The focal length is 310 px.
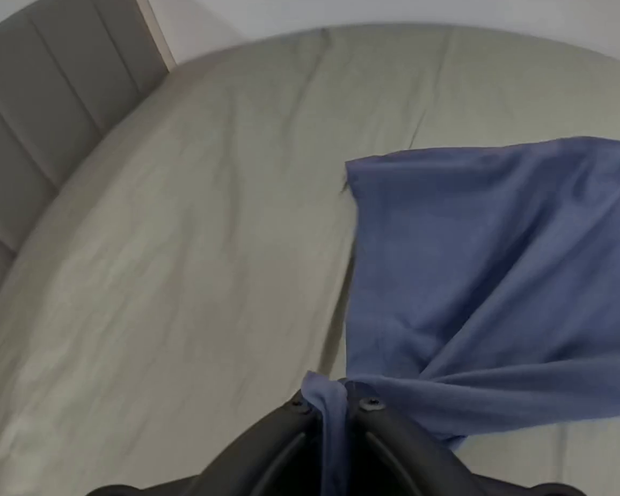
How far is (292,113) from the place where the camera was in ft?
1.154

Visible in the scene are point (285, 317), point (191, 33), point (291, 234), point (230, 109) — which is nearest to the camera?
point (285, 317)

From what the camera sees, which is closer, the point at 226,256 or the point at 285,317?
the point at 285,317

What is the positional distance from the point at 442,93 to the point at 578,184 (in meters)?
0.207

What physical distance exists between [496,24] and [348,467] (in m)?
0.824

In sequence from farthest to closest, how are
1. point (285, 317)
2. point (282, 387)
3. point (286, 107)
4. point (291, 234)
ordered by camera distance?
point (286, 107) → point (291, 234) → point (285, 317) → point (282, 387)

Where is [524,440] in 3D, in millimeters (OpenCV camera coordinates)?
(116, 106, 117)

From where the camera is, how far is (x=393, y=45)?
17.85 inches

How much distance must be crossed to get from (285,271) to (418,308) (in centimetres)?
9.6

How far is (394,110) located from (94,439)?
427 millimetres

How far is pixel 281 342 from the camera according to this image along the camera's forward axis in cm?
18.7

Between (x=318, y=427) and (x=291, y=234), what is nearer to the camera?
(x=318, y=427)

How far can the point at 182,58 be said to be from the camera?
71.9cm

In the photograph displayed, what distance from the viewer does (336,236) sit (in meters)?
0.225

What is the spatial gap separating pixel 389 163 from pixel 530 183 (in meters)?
0.116

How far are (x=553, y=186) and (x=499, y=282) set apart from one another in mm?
103

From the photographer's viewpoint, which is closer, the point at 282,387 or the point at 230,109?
the point at 282,387

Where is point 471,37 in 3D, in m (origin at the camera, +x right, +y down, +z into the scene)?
(0.306, -0.421, 0.454)

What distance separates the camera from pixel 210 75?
1.775 ft

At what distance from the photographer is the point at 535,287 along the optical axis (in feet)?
0.512

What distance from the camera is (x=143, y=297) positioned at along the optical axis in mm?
236

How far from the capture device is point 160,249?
263 millimetres

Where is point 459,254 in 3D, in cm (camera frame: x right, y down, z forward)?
(9.8, 0.3, 18.5)
